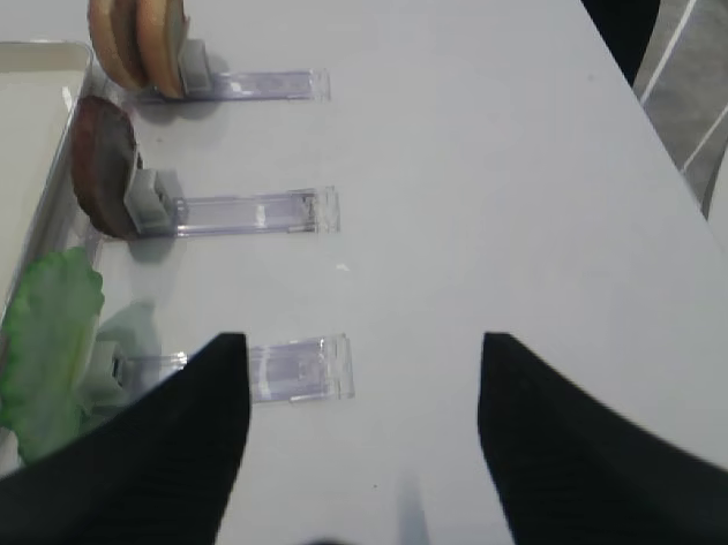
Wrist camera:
What's the depth of the spot at [487, 19] in this frame? Report lengths in meters.
~0.562 meters
What's the depth of the spot at [392, 447] in this frame? Report lengths in meters.
~0.318 meters
What's the depth of the spot at [504, 16] in this frame? Report lengths in meters.
~0.565 meters
